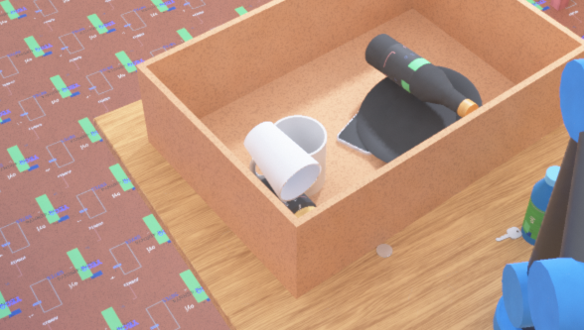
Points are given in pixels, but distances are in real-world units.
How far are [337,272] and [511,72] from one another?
1.737ft

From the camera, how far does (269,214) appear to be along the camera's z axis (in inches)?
51.18

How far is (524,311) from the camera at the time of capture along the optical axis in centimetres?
122.0

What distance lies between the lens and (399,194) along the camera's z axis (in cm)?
137.7

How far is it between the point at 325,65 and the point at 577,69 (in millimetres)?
780

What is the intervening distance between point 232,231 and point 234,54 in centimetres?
30.8

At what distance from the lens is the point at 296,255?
4.234ft

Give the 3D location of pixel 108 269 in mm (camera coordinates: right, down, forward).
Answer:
(-437, 249, 2271)

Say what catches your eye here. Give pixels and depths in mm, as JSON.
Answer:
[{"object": "cup", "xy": [281, 162], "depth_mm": 1345}, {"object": "bottle", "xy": [415, 74], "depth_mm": 1532}]

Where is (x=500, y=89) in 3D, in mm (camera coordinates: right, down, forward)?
(370, -134, 1662)

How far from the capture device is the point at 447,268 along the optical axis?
1407mm

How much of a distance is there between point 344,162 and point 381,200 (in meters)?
0.207

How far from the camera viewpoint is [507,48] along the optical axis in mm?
1644

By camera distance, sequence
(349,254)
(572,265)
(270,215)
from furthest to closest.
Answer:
(349,254) > (270,215) > (572,265)

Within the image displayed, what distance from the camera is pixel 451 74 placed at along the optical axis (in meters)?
1.592

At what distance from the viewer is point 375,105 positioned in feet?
5.260

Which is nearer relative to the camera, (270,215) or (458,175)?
(270,215)
